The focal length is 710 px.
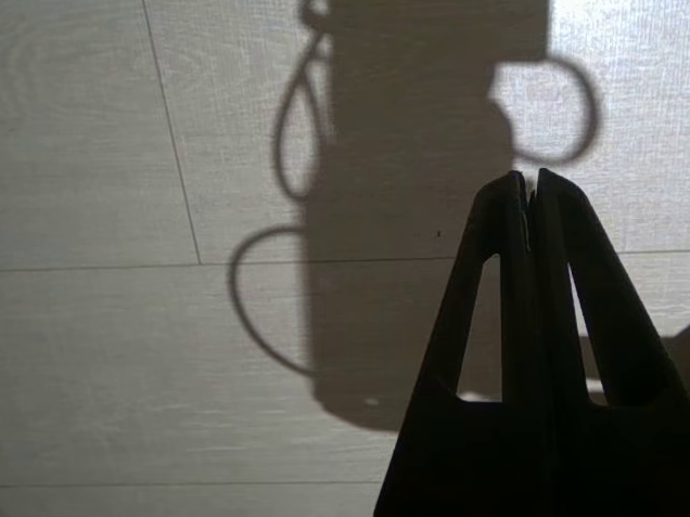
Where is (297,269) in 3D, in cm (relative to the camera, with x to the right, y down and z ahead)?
(-2.9, 0.7, 49.4)

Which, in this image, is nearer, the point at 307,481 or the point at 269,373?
the point at 269,373

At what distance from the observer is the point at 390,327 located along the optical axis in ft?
1.65

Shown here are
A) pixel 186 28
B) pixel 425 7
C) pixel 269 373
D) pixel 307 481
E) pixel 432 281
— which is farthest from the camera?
pixel 307 481

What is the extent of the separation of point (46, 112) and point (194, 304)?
15.6 centimetres

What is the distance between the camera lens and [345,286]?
49.3 centimetres

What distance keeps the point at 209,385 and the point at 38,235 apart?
157 millimetres

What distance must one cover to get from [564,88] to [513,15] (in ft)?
0.17

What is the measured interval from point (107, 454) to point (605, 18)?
49.5cm

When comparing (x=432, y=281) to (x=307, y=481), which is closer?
(x=432, y=281)

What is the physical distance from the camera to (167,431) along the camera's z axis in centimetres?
58.2

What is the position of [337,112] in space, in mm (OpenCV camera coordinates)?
(-3, -91, 440)

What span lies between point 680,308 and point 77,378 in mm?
443

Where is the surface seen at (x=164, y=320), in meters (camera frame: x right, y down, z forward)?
(-0.124, 0.043, 0.533)

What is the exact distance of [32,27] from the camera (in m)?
0.45

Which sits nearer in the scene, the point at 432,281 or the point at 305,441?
the point at 432,281

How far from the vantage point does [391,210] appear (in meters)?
0.46

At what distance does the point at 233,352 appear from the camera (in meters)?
0.54

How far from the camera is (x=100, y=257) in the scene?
51.9 cm

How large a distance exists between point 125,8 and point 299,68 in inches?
4.21

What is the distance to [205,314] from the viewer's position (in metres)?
0.53

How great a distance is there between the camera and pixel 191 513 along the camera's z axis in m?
0.62

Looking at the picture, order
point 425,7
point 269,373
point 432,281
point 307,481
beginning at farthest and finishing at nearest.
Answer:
point 307,481 > point 269,373 > point 432,281 > point 425,7
